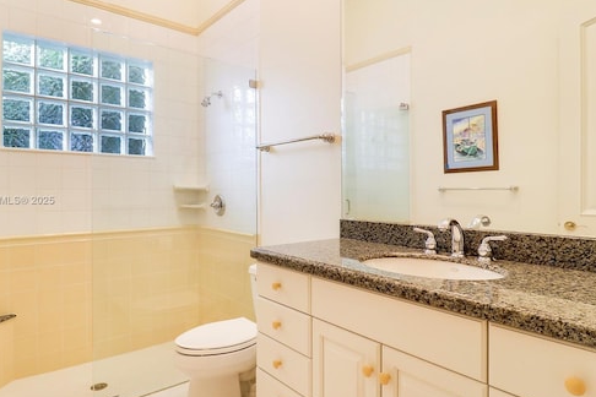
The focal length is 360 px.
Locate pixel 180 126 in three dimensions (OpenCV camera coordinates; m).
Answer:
(-0.82, -0.50, 2.48)

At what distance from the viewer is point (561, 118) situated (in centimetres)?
106

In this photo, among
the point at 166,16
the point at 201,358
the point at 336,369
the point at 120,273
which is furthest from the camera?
the point at 166,16

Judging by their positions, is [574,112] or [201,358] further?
[201,358]

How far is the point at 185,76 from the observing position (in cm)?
243

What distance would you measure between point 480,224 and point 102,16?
2707mm

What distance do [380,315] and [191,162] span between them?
1.99 meters

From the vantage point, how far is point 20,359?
2.08 meters

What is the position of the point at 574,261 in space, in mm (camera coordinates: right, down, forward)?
(770, 176, 1016)

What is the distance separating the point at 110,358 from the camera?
6.71 feet

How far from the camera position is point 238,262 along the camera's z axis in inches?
90.7

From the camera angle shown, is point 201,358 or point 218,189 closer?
point 201,358

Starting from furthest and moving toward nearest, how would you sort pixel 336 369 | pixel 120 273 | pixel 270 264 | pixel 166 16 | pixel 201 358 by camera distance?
pixel 166 16, pixel 120 273, pixel 201 358, pixel 270 264, pixel 336 369

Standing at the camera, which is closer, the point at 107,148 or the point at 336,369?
the point at 336,369

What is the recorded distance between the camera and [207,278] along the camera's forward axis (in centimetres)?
251

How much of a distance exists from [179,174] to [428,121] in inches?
68.8

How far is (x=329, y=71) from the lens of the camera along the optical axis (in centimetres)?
177

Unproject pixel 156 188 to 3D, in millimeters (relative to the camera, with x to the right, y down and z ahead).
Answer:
(-971, -71, 2418)

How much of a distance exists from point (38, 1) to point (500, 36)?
8.69 ft

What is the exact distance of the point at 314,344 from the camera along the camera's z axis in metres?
1.11

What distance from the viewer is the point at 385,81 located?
1.58 metres

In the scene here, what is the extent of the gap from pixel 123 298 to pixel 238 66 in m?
1.66

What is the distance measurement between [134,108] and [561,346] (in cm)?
257
